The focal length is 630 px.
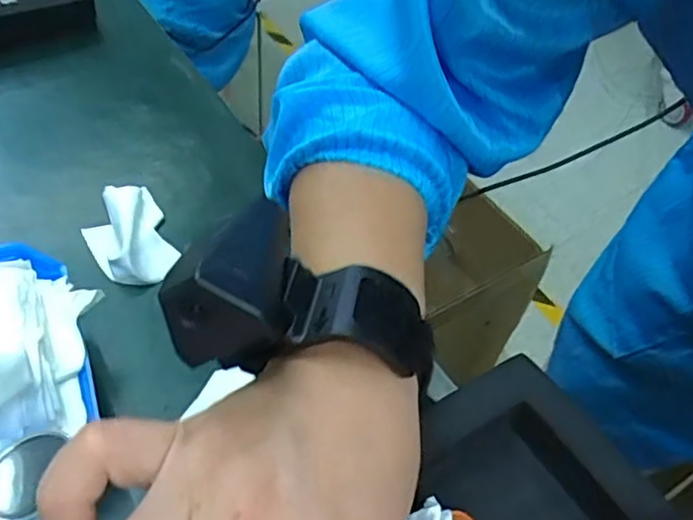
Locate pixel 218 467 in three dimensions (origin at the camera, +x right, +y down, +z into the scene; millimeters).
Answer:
(-36, 58, 175)

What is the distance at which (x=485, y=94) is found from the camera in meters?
0.289

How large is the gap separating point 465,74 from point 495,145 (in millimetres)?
44

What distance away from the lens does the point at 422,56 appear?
0.266 meters

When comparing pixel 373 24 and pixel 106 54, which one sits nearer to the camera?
pixel 373 24

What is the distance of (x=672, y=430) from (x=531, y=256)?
0.903 ft

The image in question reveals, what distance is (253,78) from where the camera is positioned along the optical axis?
1.225m

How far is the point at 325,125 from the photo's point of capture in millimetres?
281

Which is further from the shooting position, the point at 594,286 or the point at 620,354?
the point at 594,286

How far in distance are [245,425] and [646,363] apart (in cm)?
45.4

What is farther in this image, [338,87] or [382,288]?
[338,87]

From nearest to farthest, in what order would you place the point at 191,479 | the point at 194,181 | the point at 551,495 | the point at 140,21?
the point at 191,479, the point at 551,495, the point at 194,181, the point at 140,21

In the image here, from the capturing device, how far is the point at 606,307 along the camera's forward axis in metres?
0.597

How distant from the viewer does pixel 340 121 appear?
0.275 metres

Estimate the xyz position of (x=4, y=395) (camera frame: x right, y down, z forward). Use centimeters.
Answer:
(-14.9, 5.9, 27.3)

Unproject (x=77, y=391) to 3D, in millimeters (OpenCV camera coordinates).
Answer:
(-138, 67, 321)

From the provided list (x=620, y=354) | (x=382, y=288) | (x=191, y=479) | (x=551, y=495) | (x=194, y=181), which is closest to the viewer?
(x=191, y=479)

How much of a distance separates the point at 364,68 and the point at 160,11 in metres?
0.817

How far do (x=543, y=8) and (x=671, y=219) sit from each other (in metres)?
0.312

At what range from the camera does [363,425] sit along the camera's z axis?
196 mm

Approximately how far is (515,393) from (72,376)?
0.724 ft

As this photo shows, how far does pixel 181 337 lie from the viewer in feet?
0.628

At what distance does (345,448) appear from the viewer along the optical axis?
0.185 metres
